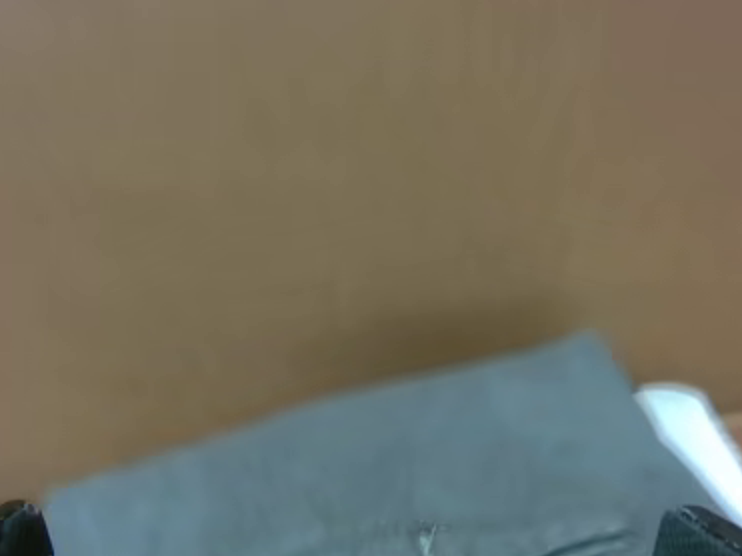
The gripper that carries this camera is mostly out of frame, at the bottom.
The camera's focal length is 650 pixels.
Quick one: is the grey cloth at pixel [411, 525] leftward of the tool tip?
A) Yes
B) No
B
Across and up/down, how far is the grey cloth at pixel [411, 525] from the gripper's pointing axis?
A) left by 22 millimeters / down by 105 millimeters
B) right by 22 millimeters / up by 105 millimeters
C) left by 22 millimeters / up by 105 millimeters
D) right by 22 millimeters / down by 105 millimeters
D
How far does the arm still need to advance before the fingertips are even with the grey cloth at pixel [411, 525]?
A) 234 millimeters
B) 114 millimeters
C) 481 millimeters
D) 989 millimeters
B
